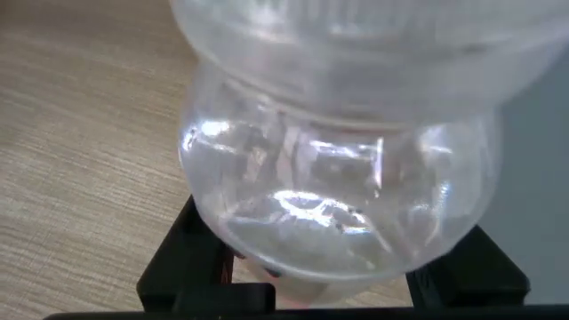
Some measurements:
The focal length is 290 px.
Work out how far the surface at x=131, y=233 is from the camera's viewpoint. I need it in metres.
0.190 m
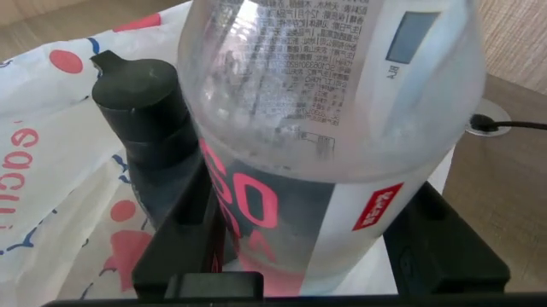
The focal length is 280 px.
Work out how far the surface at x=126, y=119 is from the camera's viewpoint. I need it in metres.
0.110 m
